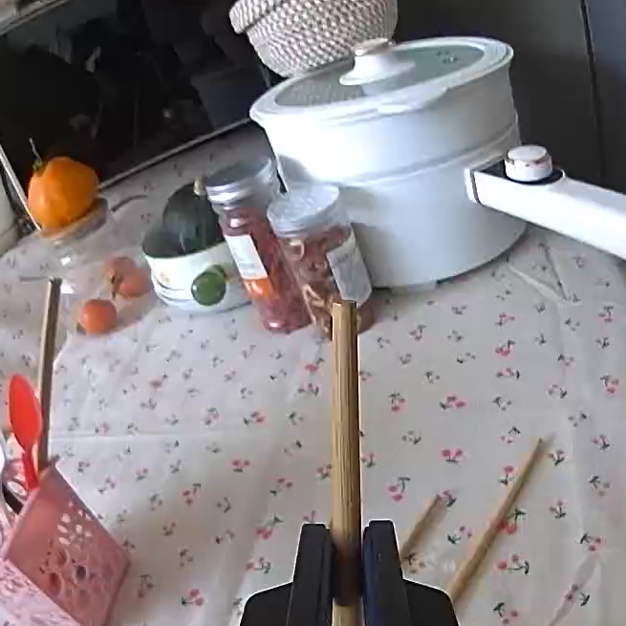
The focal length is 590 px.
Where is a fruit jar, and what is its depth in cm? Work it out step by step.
Position in the image: (311, 225)
Edges: (292, 272), (358, 248)
Size in pixels = √((358 − 292)² + (272 − 248)²) = 70 px
Actual size ≈ 5.4 cm
Distance from the camera = focal length × actual size ÷ size in pixels = 590 × 5.4 ÷ 70 = 45.5 cm
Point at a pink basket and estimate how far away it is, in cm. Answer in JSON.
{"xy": [56, 570], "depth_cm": 30.3}
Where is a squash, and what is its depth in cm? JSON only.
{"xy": [61, 190], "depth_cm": 52.3}
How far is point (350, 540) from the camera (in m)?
0.117
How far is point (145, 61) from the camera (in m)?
0.590
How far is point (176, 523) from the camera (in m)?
0.387
